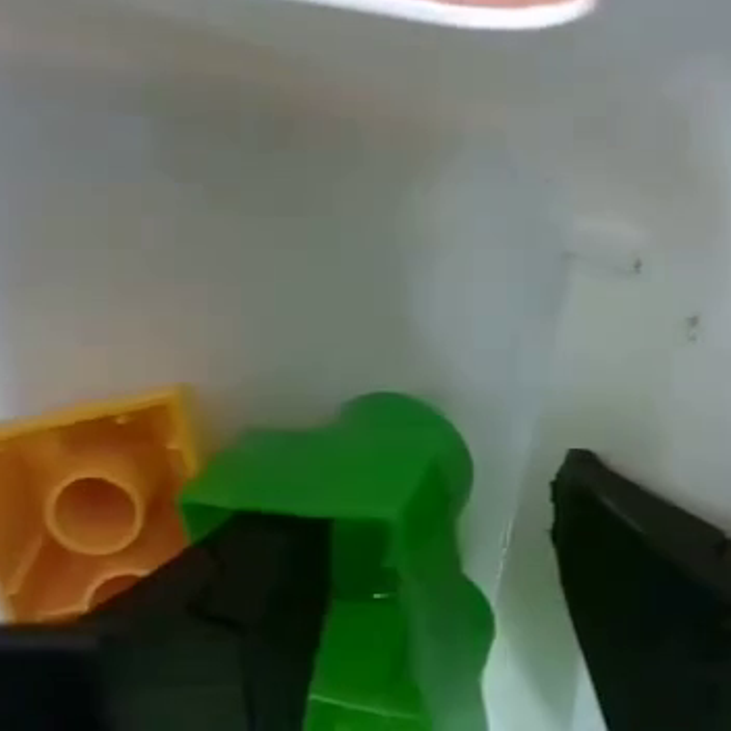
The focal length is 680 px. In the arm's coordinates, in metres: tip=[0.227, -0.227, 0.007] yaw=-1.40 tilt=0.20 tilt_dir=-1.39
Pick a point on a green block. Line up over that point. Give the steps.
Green block: at (364, 526)
Where the gripper would land: (441, 479)
Gap right in the image: about -0.016 m
Gap up in the image: about 0.006 m (as if seen from straight overhead; perspective puts the point's pixel below the landing spot)
Image right, in the arm's axes = (cos(yaw), sin(yaw)) = (cos(-1.40), sin(-1.40)) = (0.170, -0.985)
Image up, in the arm's axes = (-sin(yaw), cos(yaw)) = (0.985, 0.170)
Move = gap right * image right + gap up * image up = -0.016 * (0.170, -0.985) + 0.006 * (0.985, 0.170) = (0.003, 0.017) m
Goal = tip + move = (0.227, -0.227) + (0.003, 0.017) = (0.230, -0.210) m
Length of the move = sqrt(0.003^2 + 0.017^2) = 0.017 m
Lined up before the move (within 0.02 m)? 0.017 < 0.02, so yes
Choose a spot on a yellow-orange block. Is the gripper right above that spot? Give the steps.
Yellow-orange block: at (75, 511)
Where the gripper would land: (441, 479)
Gap right in the image: about -0.055 m
Gap up in the image: about 0.002 m
Image right, in the arm's axes = (cos(yaw), sin(yaw)) = (cos(-1.40), sin(-1.40)) = (0.170, -0.985)
Image up, in the arm's axes = (-sin(yaw), cos(yaw)) = (0.985, 0.170)
Move = gap right * image right + gap up * image up = -0.055 * (0.170, -0.985) + 0.002 * (0.985, 0.170) = (-0.007, 0.055) m
Goal = tip + move = (0.227, -0.227) + (-0.007, 0.055) = (0.220, -0.172) m
Length of the move = sqrt((-0.007)^2 + 0.055^2) = 0.055 m
Lined up (within 0.02 m)? 0.055 >= 0.02, so no
